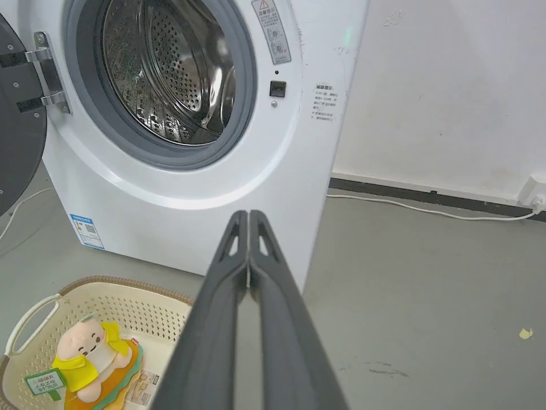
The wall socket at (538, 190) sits 90.3 cm from the camera.
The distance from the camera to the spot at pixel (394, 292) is 72.3 cm.
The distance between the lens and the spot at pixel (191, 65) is 75.1 cm.
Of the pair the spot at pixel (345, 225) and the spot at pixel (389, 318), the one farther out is the spot at pixel (345, 225).
